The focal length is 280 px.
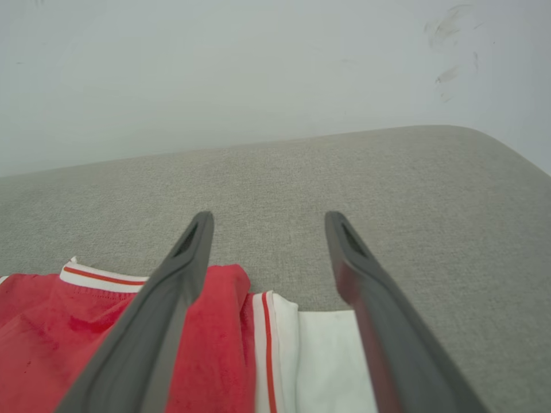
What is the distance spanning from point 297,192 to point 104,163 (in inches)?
13.68

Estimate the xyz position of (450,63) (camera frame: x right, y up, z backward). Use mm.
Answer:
(347, 283, -551)

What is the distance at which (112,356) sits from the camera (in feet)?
0.18

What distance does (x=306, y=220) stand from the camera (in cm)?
28.5

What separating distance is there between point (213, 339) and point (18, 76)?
710 mm

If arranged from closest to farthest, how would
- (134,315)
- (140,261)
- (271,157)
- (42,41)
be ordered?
(134,315)
(140,261)
(271,157)
(42,41)

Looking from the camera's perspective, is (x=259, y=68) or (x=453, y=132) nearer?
(x=453, y=132)

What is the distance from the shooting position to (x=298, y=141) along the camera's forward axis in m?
0.46

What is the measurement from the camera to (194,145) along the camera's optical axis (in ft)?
2.10

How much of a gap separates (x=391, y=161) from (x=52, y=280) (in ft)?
1.29

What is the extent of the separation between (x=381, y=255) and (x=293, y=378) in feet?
0.42

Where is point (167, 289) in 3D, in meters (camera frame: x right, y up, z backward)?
(-0.029, -0.022, -0.074)

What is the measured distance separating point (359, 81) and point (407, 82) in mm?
100

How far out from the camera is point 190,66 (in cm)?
53.9

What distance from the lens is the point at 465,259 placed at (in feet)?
0.78

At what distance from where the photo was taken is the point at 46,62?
52.2cm

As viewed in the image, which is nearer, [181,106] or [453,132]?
[453,132]

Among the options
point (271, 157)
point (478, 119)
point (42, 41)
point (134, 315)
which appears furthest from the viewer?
point (478, 119)

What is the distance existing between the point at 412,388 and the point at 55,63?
2.417 ft

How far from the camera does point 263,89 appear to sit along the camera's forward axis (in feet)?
1.87

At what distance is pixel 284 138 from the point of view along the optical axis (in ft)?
2.09

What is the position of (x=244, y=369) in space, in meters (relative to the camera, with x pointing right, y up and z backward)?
(-0.018, -0.095, -0.162)
